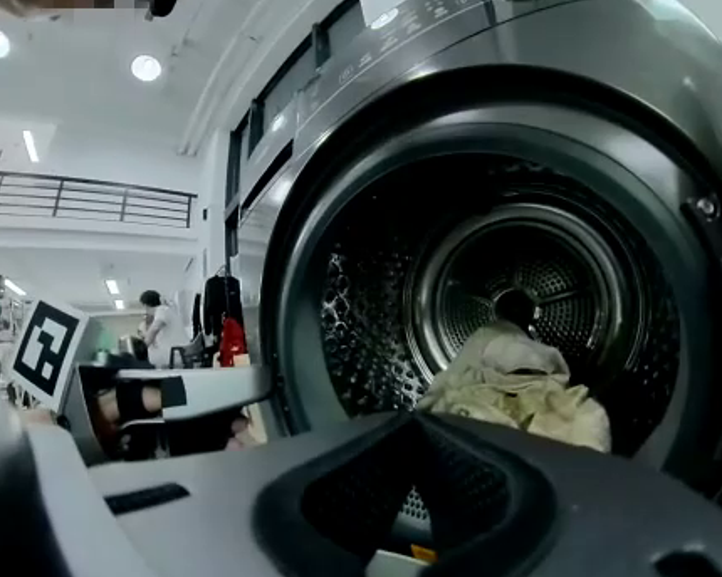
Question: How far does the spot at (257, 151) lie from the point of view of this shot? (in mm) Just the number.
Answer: 378

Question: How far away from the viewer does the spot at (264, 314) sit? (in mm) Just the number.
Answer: 332

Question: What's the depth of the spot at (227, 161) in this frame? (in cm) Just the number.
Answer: 416

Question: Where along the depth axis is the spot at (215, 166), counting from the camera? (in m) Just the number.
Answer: 4.01

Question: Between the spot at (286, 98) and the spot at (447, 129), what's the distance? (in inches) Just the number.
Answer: 159

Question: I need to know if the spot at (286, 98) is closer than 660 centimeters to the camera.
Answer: yes

